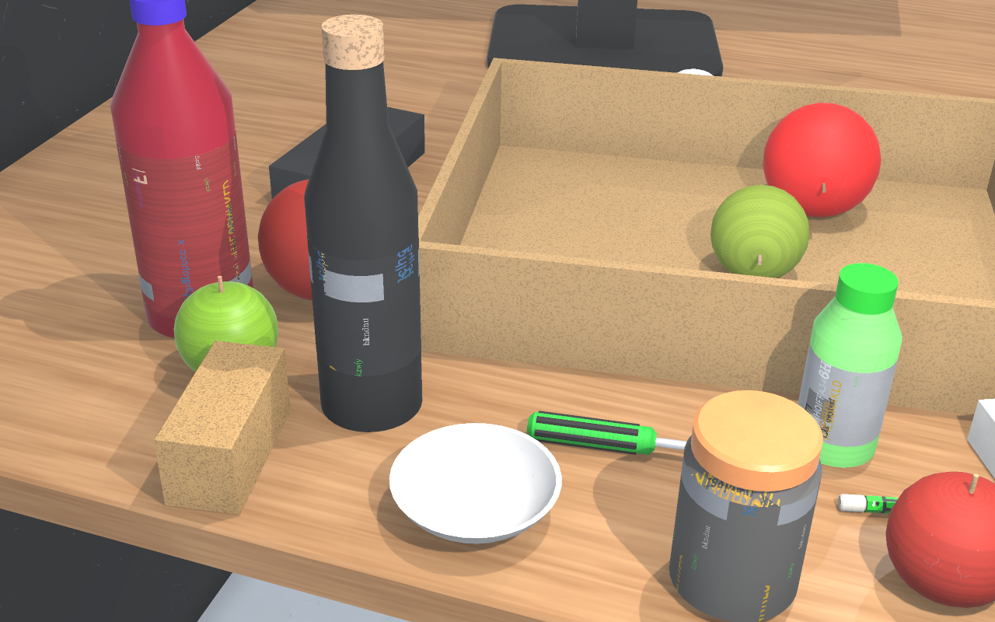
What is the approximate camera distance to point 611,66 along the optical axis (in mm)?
1137

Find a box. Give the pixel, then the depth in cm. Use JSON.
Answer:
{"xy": [223, 428], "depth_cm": 63.4}

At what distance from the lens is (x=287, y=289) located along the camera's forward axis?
2.616 feet

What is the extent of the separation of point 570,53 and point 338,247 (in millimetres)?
583

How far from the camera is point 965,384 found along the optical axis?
0.717 metres

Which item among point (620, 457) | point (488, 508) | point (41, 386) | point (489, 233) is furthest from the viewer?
point (489, 233)

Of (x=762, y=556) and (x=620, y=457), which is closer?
(x=762, y=556)

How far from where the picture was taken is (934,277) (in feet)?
2.790

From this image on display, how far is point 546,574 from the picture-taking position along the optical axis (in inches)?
24.20

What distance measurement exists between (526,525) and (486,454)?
7.2 centimetres

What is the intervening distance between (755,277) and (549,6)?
637mm

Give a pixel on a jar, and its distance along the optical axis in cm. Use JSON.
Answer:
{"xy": [745, 505], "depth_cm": 54.3}

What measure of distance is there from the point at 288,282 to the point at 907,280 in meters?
0.420

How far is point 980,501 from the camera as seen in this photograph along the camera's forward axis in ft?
1.889

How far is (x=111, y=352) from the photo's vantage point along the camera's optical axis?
0.767m

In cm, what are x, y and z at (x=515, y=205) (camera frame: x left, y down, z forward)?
(-1.4, -7.9, 92.6)

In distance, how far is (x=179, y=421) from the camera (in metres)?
0.638

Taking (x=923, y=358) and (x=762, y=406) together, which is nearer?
(x=762, y=406)

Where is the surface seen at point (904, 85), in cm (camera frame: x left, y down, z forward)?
(-37.5, -20.7, 113.5)
